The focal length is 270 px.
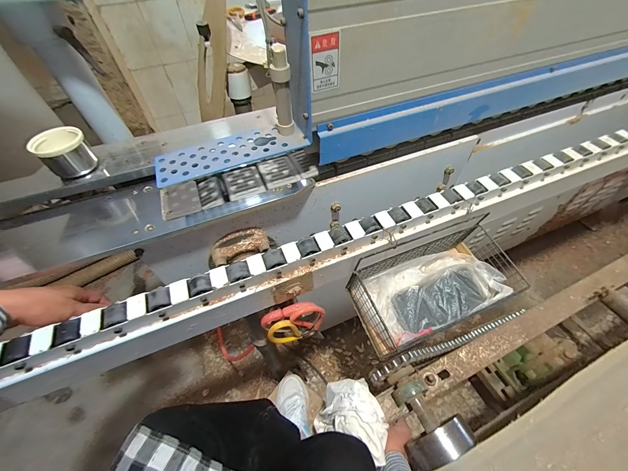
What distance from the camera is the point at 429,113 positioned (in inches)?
17.99

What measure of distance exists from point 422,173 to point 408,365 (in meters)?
0.382

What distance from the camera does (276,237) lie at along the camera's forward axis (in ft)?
1.701

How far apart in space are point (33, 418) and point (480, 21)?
1.789 metres

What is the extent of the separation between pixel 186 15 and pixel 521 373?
2278mm

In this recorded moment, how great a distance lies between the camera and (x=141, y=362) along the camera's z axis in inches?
44.39

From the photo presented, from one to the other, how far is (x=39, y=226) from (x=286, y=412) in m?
0.697

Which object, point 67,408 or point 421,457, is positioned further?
point 67,408

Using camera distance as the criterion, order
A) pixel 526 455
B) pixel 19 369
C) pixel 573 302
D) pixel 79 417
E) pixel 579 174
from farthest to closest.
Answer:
pixel 79 417
pixel 573 302
pixel 579 174
pixel 526 455
pixel 19 369

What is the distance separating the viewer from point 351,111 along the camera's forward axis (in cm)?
40.1

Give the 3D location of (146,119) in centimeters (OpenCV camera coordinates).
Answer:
(-97.7, -67.1, 156.3)

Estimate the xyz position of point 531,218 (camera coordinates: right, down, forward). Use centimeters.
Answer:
(86.1, -6.7, 106.3)

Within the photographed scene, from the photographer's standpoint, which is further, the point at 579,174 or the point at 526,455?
the point at 579,174

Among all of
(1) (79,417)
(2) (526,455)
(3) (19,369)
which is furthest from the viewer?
(1) (79,417)

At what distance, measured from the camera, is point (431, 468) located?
415 mm

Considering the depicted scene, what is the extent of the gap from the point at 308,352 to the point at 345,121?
1.003m

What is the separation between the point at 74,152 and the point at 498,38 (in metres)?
0.668

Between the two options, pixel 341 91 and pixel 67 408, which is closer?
pixel 341 91

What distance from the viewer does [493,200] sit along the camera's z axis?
18.13 inches

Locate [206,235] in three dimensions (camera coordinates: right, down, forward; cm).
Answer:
(-17.7, 0.0, 44.0)

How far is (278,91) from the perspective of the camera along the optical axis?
1.250 ft

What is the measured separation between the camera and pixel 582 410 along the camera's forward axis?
425 mm

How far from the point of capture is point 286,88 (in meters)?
0.383
